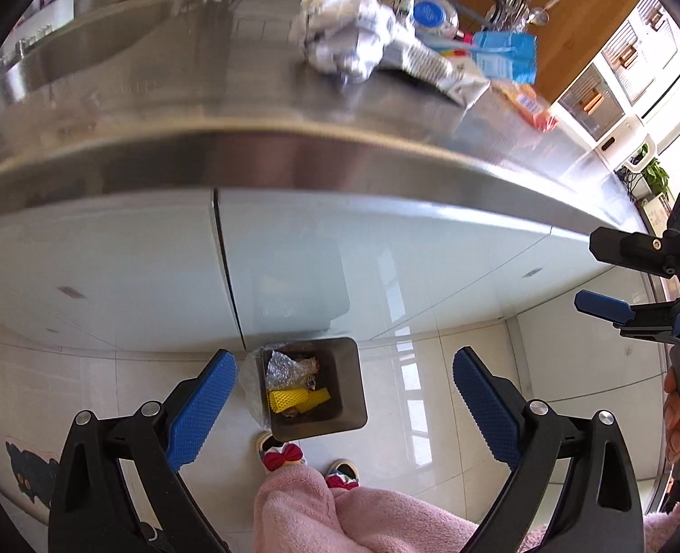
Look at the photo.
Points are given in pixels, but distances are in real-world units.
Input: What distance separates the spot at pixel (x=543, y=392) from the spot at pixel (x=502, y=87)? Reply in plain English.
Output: The segment joining the spot at pixel (x=543, y=392) and the spot at pixel (x=502, y=87) has a length of 1.208 meters.
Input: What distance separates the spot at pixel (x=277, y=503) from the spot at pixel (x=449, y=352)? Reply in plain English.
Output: The segment joining the spot at pixel (x=277, y=503) and the spot at pixel (x=449, y=352) has a length of 0.817 meters.
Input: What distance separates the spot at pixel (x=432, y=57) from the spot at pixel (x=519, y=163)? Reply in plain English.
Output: The segment joining the spot at pixel (x=432, y=57) and the spot at pixel (x=519, y=163) has a length of 0.094 meters.
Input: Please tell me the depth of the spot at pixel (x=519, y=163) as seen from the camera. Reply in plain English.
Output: The spot at pixel (x=519, y=163) sits 0.152 meters from the camera.
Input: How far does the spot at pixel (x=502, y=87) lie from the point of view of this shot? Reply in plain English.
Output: The image puts the spot at pixel (x=502, y=87) at a depth of 0.233 meters.
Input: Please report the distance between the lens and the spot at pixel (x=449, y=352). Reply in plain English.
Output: Along the camera's viewing axis, the spot at pixel (x=449, y=352) is 0.995 meters out.
